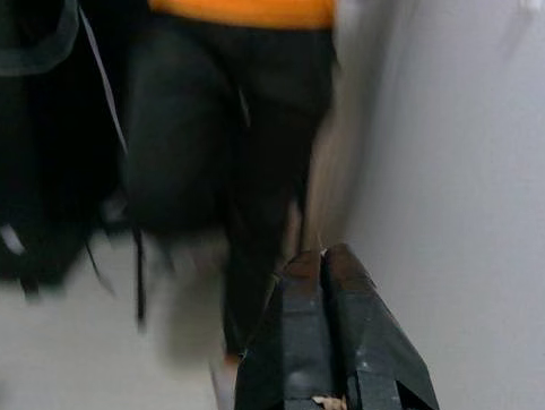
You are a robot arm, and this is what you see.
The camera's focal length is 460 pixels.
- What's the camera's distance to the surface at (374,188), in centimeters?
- 103.7 centimeters
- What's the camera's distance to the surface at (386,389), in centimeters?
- 6.4 centimeters
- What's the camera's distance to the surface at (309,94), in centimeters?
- 77.9 centimeters
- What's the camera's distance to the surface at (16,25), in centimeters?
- 92.3 centimeters
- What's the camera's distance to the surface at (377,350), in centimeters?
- 6.9 centimeters
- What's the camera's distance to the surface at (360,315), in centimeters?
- 7.3 centimeters
